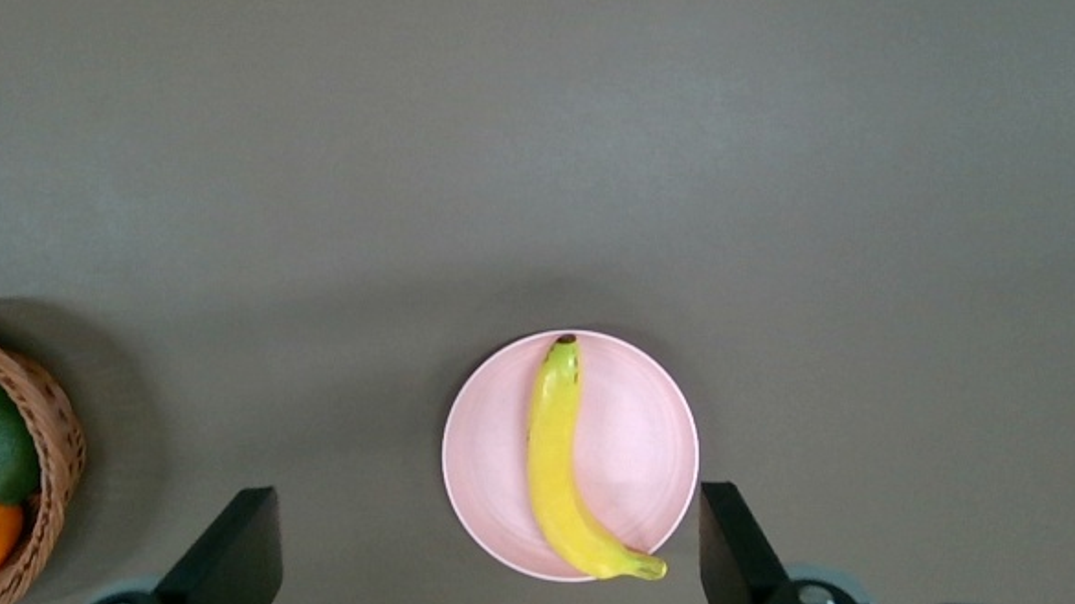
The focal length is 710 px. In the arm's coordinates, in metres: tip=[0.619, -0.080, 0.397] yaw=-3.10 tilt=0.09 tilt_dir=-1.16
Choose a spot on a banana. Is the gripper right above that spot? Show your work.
Banana: pixel (582, 542)
Going straight down, the gripper lands at: (535, 297)
Gap right in the picture ≈ 0.034 m
Gap up in the picture ≈ -0.181 m
Picture right, in the arm's axes = (cos(yaw), sin(yaw)) = (cos(-3.10), sin(-3.10)) = (-0.999, -0.042)
Picture up, in the arm's axes = (-sin(yaw), cos(yaw)) = (0.042, -0.999)
Move = gap right · picture right + gap up · picture up = 0.034 · (-0.999, -0.042) + (-0.181) · (0.042, -0.999) = (-0.042, 0.179) m
New position = tip + move = (0.619, -0.080) + (-0.042, 0.179) = (0.577, 0.099) m
Length of the move = √((-0.042)² + 0.179²) = 0.184 m
Lined up (within 0.02 m)? 0.184 ≥ 0.02, so no
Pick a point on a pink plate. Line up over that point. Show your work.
Pink plate: pixel (635, 450)
Going straight down, the gripper lands at: (535, 297)
Gap right in the picture ≈ 0.078 m
Gap up in the picture ≈ -0.121 m
Picture right, in the arm's axes = (cos(yaw), sin(yaw)) = (cos(-3.10), sin(-3.10)) = (-0.999, -0.042)
Picture up, in the arm's axes = (-sin(yaw), cos(yaw)) = (0.042, -0.999)
Move = gap right · picture right + gap up · picture up = 0.078 · (-0.999, -0.042) + (-0.121) · (0.042, -0.999) = (-0.083, 0.118) m
New position = tip + move = (0.619, -0.080) + (-0.083, 0.118) = (0.536, 0.038) m
Length of the move = √((-0.083)² + 0.118²) = 0.144 m
Lined up already (within 0.02 m)? 0.144 ≥ 0.02, so no
